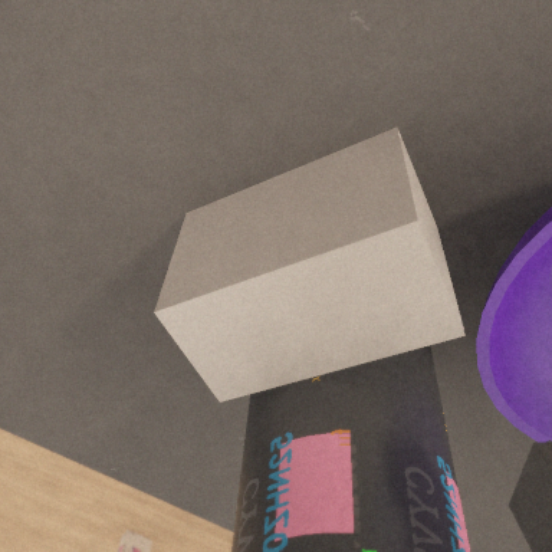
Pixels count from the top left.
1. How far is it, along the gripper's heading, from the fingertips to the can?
18 mm
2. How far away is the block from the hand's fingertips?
48 mm
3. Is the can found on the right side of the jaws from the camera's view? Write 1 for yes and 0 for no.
1
